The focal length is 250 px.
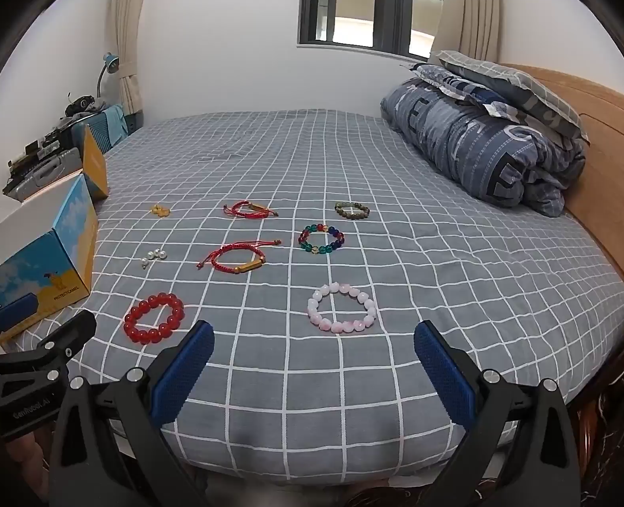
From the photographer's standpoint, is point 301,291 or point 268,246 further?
point 268,246

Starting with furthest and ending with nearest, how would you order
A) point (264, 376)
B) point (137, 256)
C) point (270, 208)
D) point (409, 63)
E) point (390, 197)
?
point (409, 63) > point (390, 197) > point (270, 208) > point (137, 256) > point (264, 376)

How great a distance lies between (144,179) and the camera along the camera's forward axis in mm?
573

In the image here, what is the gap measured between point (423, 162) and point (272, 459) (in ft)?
3.033

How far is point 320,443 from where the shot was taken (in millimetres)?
152

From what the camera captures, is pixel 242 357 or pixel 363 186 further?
pixel 363 186

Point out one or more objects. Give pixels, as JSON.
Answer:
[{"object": "red bead bracelet", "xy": [154, 318]}, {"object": "multicolour bead bracelet", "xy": [321, 240]}, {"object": "dark green bead bracelet", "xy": [352, 210]}, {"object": "pink bead bracelet", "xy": [342, 309]}, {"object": "wooden headboard", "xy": [600, 164]}]

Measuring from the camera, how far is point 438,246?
0.359 m

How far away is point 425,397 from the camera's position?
17.5cm

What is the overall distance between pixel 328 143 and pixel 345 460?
92.5cm

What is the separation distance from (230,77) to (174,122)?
390mm

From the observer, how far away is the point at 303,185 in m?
0.523

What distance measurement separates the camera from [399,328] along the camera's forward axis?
241 millimetres

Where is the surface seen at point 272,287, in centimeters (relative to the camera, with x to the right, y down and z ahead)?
(-4.7, 3.9, 28.2)

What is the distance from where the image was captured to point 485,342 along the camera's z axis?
0.213 meters

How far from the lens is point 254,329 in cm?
23.3

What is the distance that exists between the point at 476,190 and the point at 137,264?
2.554 ft

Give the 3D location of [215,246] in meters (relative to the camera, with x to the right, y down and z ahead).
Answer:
(-0.139, -0.010, 0.333)
